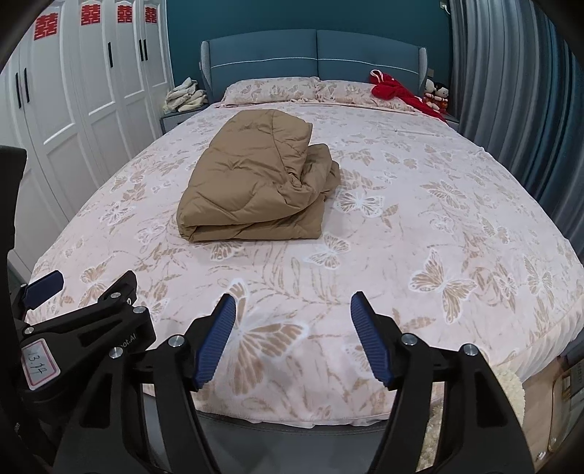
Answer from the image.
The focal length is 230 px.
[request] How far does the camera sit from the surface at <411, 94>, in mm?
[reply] 1291 mm.
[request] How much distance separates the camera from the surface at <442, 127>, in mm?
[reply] 1065 mm.
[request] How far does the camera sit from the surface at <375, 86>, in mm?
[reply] 1285 mm.
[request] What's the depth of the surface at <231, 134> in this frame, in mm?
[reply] 425 mm.
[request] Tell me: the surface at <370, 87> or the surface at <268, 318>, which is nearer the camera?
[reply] The surface at <268, 318>.
